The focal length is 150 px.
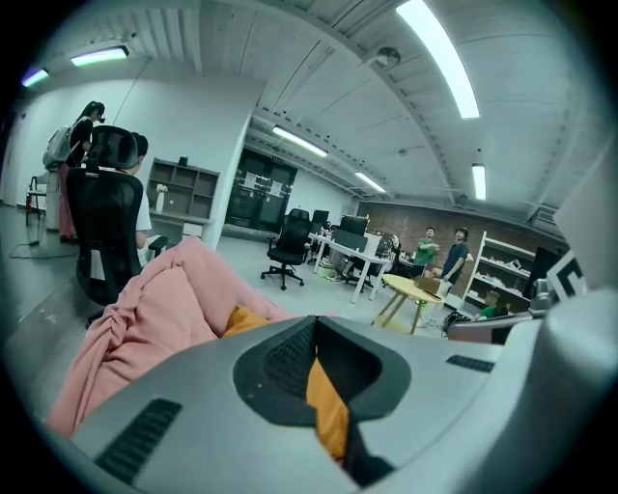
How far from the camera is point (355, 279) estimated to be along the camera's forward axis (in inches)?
112.89

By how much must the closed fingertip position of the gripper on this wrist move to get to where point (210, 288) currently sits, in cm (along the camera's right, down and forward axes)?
(-24.8, 4.6, 19.3)

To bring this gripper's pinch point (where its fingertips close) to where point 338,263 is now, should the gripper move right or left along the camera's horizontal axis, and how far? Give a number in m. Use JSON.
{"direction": "right", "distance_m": 0.527}

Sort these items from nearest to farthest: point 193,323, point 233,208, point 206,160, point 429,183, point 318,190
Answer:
point 193,323 → point 206,160 → point 429,183 → point 233,208 → point 318,190

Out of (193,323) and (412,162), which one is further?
(412,162)

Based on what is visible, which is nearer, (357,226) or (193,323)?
(193,323)

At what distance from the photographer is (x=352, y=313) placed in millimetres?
1798

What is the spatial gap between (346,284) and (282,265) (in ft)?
4.546

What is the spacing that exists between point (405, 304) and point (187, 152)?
4.211m

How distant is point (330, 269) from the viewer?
282.3 centimetres

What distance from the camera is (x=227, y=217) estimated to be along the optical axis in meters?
3.858

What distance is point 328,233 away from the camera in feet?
9.568

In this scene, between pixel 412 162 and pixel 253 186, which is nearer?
pixel 412 162

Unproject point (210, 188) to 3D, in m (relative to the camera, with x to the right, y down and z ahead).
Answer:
(-1.238, -0.712, 1.507)

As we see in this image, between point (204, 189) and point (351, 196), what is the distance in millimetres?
4999

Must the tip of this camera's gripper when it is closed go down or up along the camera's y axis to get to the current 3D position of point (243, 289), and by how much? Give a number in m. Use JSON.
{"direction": "down", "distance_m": 0.076}

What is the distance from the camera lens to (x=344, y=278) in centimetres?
288.0

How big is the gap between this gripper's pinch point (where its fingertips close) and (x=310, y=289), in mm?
2126

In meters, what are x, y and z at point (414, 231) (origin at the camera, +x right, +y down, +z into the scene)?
(3.115, -0.471, 3.856)

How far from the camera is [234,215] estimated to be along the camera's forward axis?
3.946 m

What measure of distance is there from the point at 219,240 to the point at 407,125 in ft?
13.793

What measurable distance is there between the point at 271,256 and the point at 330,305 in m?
1.022

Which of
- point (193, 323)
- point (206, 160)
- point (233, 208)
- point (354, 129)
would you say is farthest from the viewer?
point (233, 208)

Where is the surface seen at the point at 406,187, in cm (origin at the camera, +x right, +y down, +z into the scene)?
(283.0, -177.0, 374.7)

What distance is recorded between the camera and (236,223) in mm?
4026

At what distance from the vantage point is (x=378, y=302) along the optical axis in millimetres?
2288

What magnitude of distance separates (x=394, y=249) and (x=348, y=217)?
120.1cm
